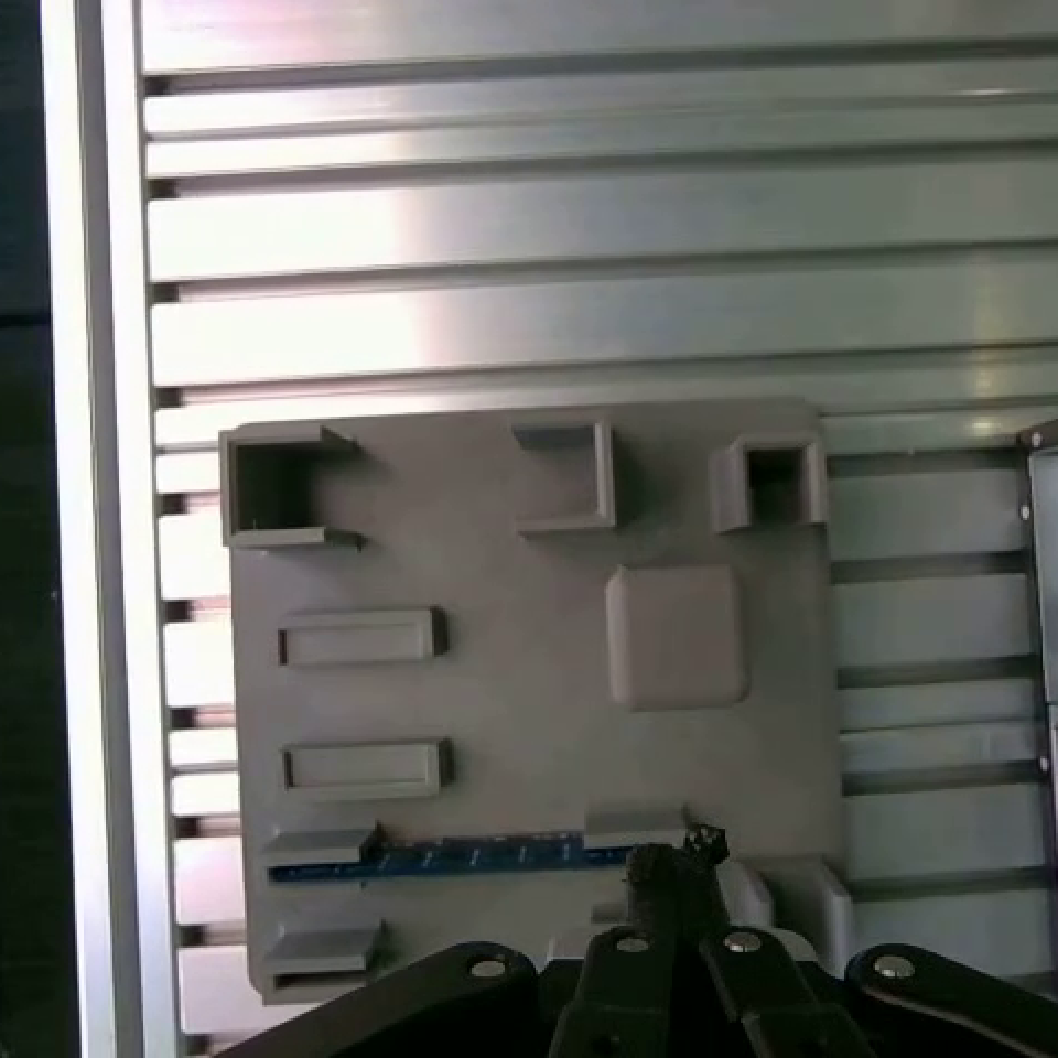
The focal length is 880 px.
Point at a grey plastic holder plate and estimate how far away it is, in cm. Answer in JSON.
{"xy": [538, 651], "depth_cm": 31.7}
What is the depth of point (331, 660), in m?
0.307
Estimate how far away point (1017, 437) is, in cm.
32.8
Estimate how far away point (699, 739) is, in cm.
31.8
